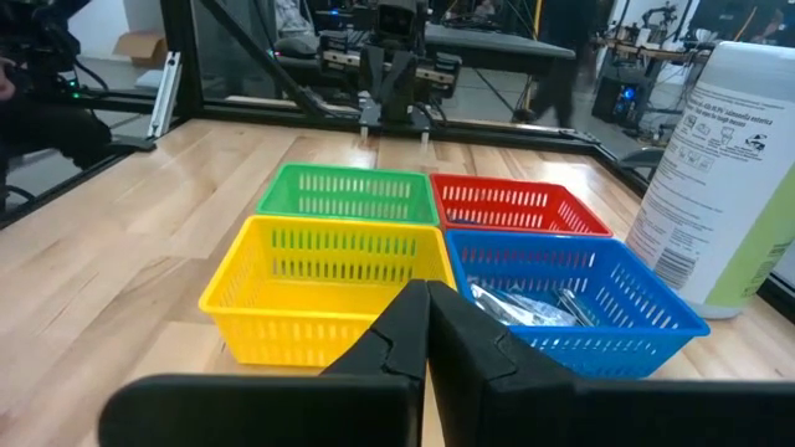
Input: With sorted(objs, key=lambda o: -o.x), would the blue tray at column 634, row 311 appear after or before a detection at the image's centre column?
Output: before
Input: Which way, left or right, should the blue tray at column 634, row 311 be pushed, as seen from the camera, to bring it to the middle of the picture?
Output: left
